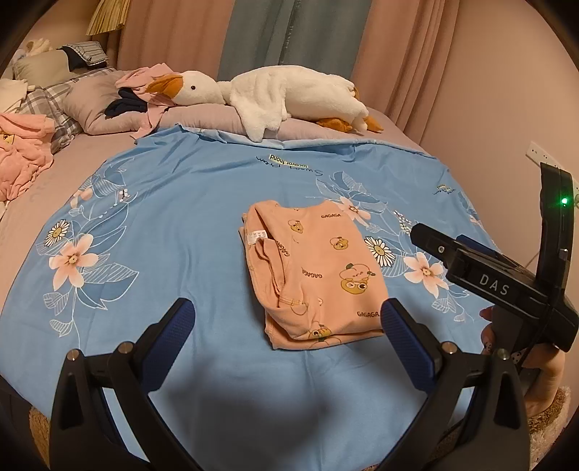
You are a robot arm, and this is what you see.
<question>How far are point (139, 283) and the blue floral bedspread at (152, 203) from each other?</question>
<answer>About 169 millimetres.</answer>
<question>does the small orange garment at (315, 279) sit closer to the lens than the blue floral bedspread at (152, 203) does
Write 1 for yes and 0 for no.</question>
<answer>1</answer>
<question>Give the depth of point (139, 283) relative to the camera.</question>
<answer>About 229 millimetres.</answer>
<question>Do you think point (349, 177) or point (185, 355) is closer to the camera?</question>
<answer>Point (185, 355).</answer>
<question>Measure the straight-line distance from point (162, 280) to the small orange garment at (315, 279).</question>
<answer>About 194 millimetres.</answer>
